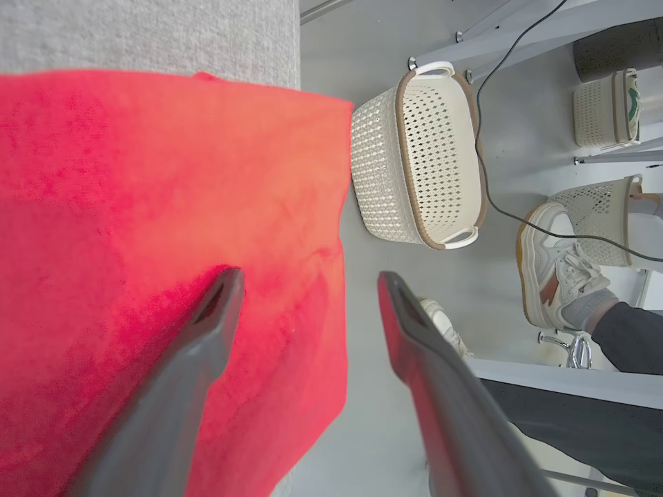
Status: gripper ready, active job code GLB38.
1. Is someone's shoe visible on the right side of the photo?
Yes, a shoe is visible.
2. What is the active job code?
The active job code is GLB38.
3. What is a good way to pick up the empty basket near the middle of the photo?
Grip it firmly by one of its handles or its rim and lift it steadily.
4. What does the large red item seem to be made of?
It seems to be made of soft fabric.
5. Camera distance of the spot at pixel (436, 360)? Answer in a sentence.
From where the picture was taken, the spot at pixel (436, 360) is about 76 mm away.
